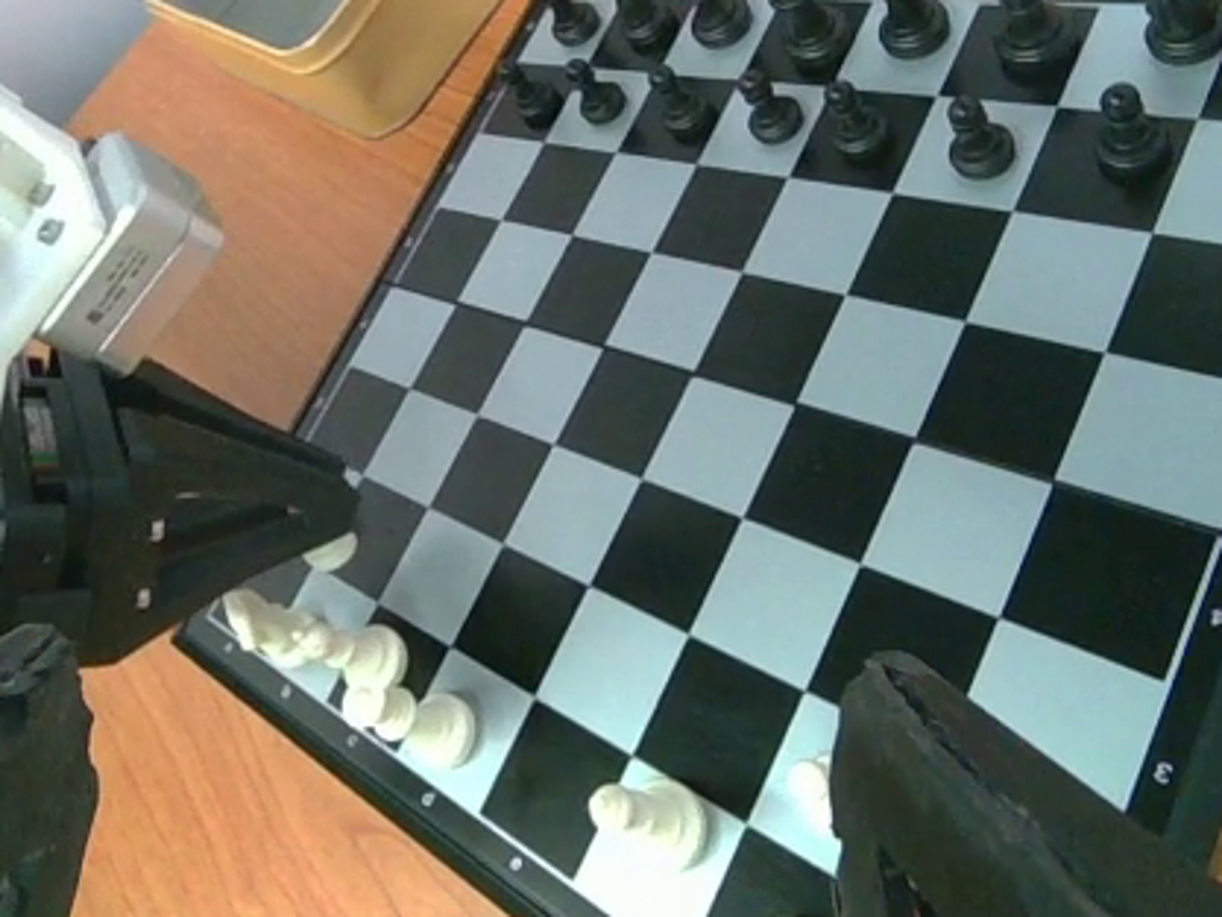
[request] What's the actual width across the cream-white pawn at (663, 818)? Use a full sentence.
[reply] The estimated width of the cream-white pawn at (663, 818) is 0.7 inches.
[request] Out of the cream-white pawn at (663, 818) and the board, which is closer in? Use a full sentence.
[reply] Checking the cream-white pawn at (663, 818) against the board, the one with less depth is the cream-white pawn.
